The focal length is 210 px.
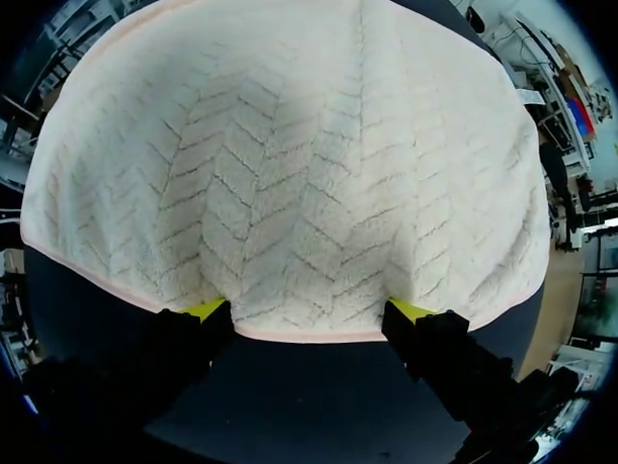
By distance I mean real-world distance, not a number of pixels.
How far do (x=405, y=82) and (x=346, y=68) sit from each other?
0.149 ft

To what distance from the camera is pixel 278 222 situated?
0.104m

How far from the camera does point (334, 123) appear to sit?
111mm

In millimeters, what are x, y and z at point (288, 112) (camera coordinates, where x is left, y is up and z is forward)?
(12, 71, 112)

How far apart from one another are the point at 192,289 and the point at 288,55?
0.562 ft

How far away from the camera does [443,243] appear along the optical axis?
10.7cm

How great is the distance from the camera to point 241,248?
103 millimetres

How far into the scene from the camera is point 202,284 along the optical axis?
10.0 cm

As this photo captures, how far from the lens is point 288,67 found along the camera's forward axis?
11.7cm

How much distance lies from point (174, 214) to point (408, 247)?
5.11 inches

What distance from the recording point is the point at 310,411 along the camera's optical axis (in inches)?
3.82

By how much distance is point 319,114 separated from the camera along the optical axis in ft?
0.368

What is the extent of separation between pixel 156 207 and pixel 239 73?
0.108 m

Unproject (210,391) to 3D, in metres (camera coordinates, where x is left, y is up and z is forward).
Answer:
(0.062, -0.100, 0.095)

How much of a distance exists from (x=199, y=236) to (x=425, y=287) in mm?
126

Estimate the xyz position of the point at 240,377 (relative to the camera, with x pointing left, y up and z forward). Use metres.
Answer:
(0.040, -0.084, 0.098)

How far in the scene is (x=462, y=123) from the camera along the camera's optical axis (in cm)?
11.8

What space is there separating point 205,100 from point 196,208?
7.7 cm
